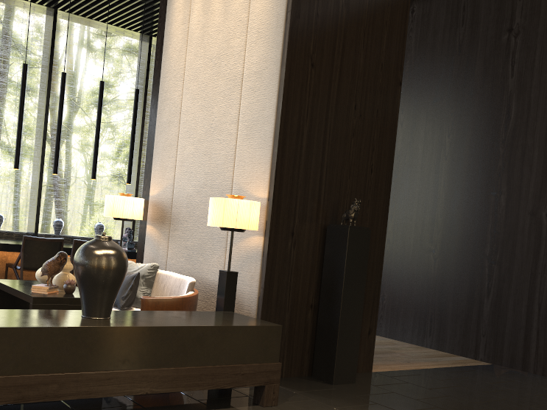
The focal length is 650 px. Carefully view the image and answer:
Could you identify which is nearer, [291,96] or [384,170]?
[291,96]

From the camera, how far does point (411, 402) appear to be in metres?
4.60

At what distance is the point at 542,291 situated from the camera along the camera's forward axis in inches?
250

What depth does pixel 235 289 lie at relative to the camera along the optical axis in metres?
4.74

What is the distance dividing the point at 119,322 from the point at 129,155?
533cm

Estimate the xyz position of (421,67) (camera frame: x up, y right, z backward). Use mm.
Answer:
(1593, 1713, -7839)

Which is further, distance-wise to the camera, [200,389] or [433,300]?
[433,300]

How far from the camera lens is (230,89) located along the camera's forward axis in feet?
18.0

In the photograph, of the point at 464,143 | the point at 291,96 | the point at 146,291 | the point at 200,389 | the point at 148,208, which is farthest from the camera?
the point at 464,143

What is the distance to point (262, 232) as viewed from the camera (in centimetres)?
493

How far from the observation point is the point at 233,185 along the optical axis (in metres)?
5.31

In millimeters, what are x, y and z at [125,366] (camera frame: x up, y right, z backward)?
(-874, -803, -3449)

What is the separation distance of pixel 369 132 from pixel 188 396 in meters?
2.62

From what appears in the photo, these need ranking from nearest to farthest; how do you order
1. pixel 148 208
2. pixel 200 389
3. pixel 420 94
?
pixel 200 389 → pixel 148 208 → pixel 420 94

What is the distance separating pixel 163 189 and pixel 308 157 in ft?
5.79

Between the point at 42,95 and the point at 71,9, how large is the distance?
49.9 inches

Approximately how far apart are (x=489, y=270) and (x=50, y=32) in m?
6.62

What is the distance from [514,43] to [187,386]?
5132 millimetres

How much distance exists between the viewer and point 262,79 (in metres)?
5.14

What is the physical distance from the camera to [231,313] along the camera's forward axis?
448 centimetres

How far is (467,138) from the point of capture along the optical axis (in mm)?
7220

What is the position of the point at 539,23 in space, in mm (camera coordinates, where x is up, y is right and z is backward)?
(1773, 2608, -6740)
